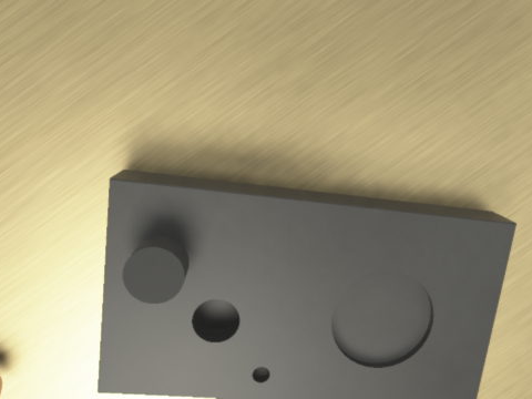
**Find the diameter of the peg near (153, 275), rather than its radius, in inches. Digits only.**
0.8

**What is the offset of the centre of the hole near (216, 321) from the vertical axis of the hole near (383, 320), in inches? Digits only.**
2.5

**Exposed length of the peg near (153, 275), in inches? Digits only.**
0.5

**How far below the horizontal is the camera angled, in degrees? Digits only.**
78

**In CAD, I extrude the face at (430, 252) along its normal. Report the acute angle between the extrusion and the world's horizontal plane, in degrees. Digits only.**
90

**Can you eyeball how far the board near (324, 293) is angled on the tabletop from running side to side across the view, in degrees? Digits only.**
7

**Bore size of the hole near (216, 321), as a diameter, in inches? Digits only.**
0.7

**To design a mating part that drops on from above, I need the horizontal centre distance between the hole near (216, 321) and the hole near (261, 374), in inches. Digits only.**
1.1

